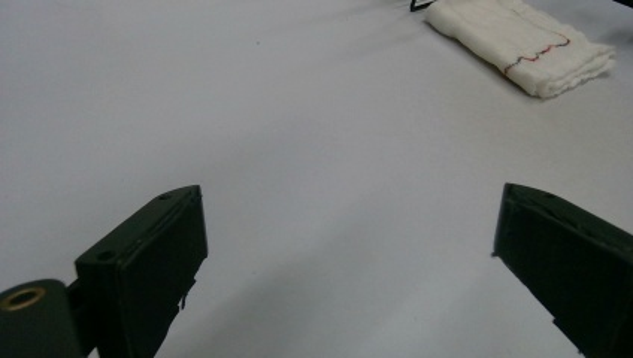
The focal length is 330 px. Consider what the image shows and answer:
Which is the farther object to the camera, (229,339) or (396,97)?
(396,97)

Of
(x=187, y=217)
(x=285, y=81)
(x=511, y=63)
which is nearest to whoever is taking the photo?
(x=187, y=217)

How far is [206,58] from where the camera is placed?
0.237m

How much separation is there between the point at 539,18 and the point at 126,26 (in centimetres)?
39.8

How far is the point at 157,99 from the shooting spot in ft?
0.665

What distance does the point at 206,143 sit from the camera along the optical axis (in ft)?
0.608

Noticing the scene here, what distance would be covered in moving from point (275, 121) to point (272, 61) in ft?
0.223

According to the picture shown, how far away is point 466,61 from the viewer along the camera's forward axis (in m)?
0.291

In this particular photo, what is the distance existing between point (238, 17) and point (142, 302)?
10.92 inches

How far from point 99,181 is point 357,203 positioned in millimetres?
131

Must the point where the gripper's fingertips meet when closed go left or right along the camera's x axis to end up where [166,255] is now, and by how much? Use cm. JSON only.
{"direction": "left", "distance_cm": 4.3}

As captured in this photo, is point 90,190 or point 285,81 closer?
point 90,190

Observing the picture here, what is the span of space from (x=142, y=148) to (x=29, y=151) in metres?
0.054

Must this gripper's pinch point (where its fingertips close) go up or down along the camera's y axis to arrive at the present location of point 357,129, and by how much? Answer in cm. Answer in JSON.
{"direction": "up", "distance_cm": 4.0}

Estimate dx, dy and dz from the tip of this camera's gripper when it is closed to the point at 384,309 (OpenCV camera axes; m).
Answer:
(0.019, 0.049, 0.026)

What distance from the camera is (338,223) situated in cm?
16.4

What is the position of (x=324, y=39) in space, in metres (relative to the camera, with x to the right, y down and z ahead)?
(0.007, -0.121, 0.279)

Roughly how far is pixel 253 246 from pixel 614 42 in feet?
1.534

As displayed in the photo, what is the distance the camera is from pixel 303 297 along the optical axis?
138 millimetres

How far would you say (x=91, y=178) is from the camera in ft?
0.525

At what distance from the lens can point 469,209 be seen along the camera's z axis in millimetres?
181

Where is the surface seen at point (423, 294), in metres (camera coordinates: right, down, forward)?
(0.048, 0.052, 0.146)

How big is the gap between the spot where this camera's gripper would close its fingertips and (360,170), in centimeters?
7.8

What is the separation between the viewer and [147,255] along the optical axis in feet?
0.215

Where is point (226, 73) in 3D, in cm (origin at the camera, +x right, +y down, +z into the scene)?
(-6.4, -7.5, 23.0)

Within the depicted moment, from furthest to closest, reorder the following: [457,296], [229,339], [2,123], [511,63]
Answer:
[511,63] → [2,123] → [457,296] → [229,339]
